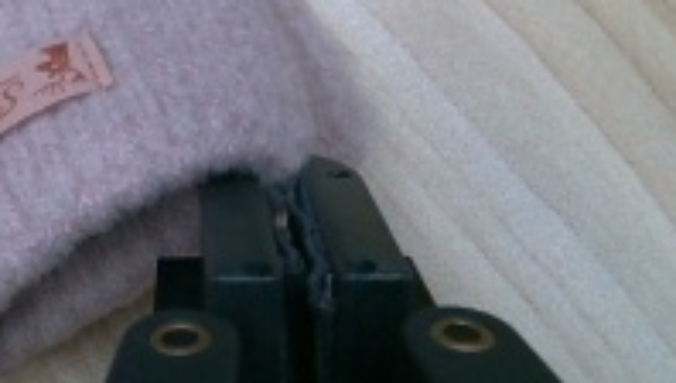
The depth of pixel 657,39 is 16 centimeters.
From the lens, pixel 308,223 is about 9 centimeters away.
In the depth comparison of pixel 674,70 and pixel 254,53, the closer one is pixel 254,53.
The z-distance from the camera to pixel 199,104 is 9 centimeters.
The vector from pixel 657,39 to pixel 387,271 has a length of 10 centimeters.
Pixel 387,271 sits 8 centimeters from the camera.
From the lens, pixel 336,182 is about 10 centimeters away.
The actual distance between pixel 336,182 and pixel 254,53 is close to 2 centimeters.
